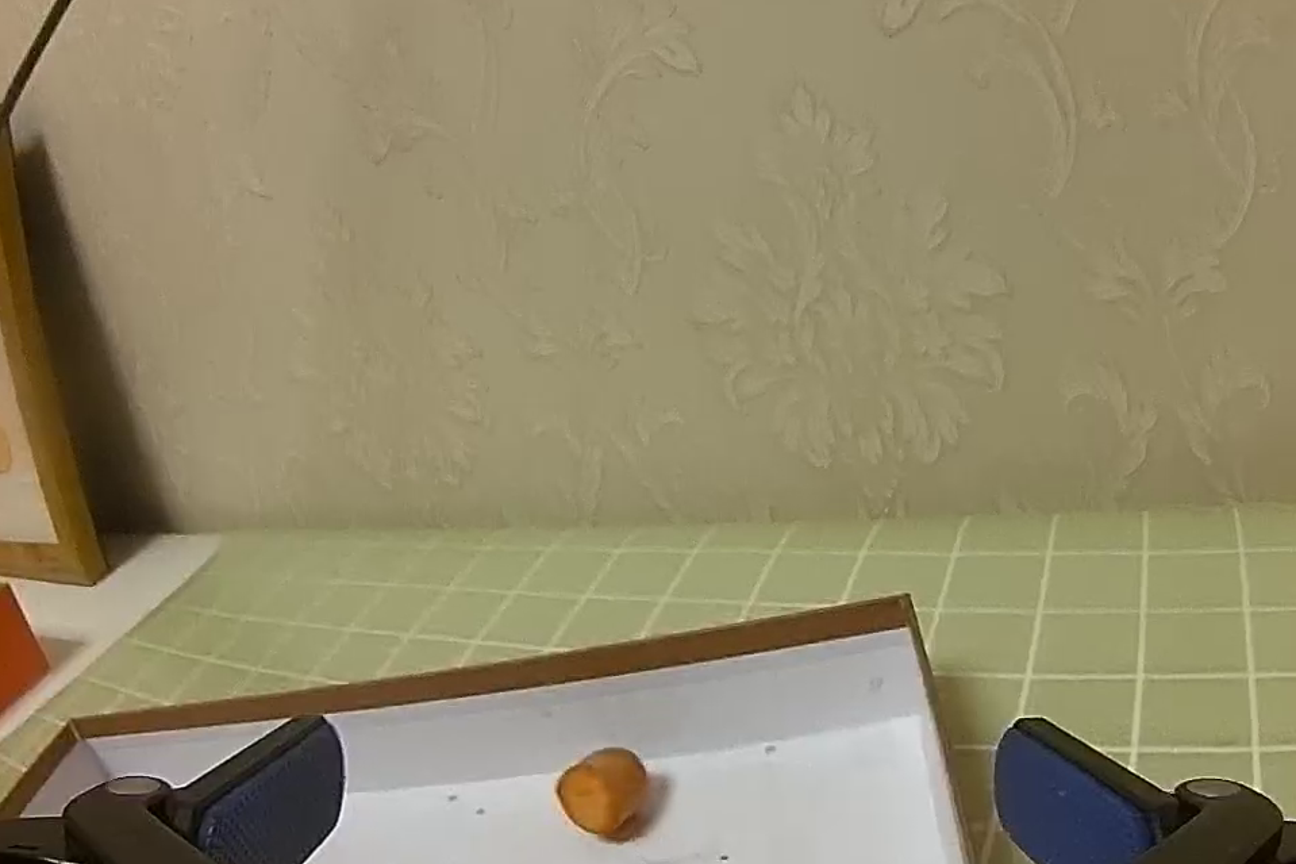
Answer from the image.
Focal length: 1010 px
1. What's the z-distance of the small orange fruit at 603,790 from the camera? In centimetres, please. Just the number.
28.5
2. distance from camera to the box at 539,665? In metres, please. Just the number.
0.316
